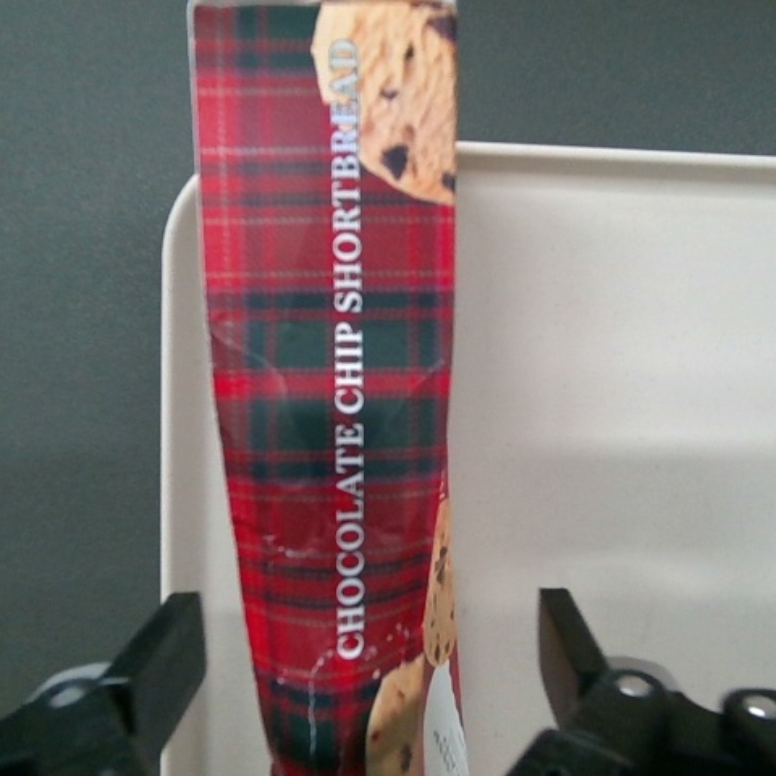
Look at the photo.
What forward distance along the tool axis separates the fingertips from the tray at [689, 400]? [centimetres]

4

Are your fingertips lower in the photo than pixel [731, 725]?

no

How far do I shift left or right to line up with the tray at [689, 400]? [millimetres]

98 right

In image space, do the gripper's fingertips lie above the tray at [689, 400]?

no

